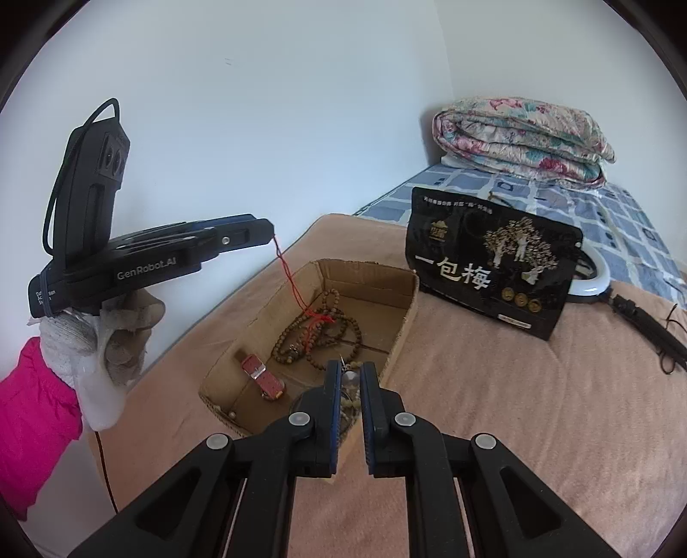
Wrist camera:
Input: Is the distance from the camera to the spot at pixel column 296, row 141 smaller than the distance from the camera to the spot at pixel column 487, row 274?
Output: nope
Input: Is the distance from the camera to the spot at pixel column 153, row 304 smaller than the distance from the camera to the spot at pixel column 439, row 144?
Output: yep
Input: Is the distance from the camera to the spot at pixel column 312, row 140 smaller than the distance from the camera to the spot at pixel column 442, row 292?
Output: nope
Input: So how far away from us is the spot at pixel column 154, row 219 in this picture?
Output: 332 millimeters
Input: How far apart are the spot at pixel column 154, row 219 and the spot at pixel column 439, row 144 in real space, point to point?
Output: 988 millimeters
